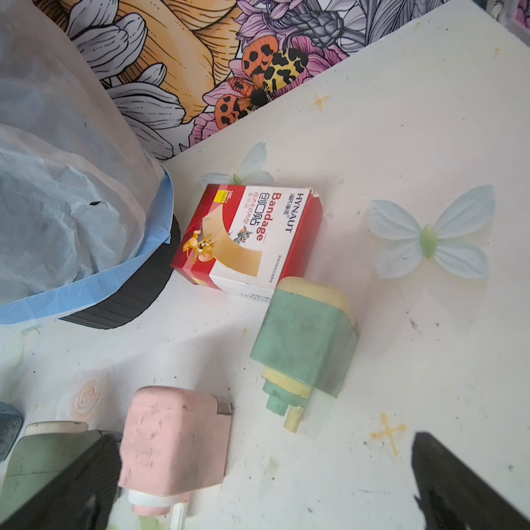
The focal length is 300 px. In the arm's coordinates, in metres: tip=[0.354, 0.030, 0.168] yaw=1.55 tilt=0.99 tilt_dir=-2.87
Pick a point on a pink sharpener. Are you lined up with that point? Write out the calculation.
Pink sharpener: at (172, 451)
Going straight down, the gripper lands at: (349, 441)
Error right in the picture ≈ -0.105 m
Error up in the picture ≈ -0.006 m
Picture right, in the arm's axes = (cos(yaw), sin(yaw)) = (cos(1.55), sin(1.55)) = (0.021, 1.000)
Picture up, in the arm's axes = (-sin(yaw), cos(yaw)) = (-1.000, 0.021)
Move = error right · picture right + error up · picture up = -0.105 · (0.021, 1.000) + (-0.006) · (-1.000, 0.021) = (0.004, -0.105) m
Goal = tip + move = (0.354, 0.030) + (0.004, -0.105) = (0.358, -0.075) m
Distance to move = √(0.004² + (-0.105)²) = 0.105 m
Lined up (within 0.02 m)? 0.105 ≥ 0.02, so no
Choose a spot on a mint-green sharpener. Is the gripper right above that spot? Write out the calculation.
Mint-green sharpener: at (305, 345)
Going straight down, the gripper lands at: (349, 441)
Error right in the picture ≈ -0.009 m
Error up in the picture ≈ 0.051 m
Picture right, in the arm's axes = (cos(yaw), sin(yaw)) = (cos(1.55), sin(1.55)) = (0.021, 1.000)
Picture up, in the arm's axes = (-sin(yaw), cos(yaw)) = (-1.000, 0.021)
Move = error right · picture right + error up · picture up = -0.009 · (0.021, 1.000) + 0.051 · (-1.000, 0.021) = (-0.051, -0.008) m
Goal = tip + move = (0.354, 0.030) + (-0.051, -0.008) = (0.303, 0.022) m
Distance to move = √((-0.051)² + (-0.008)²) = 0.052 m
Lined up (within 0.02 m)? 0.052 ≥ 0.02, so no
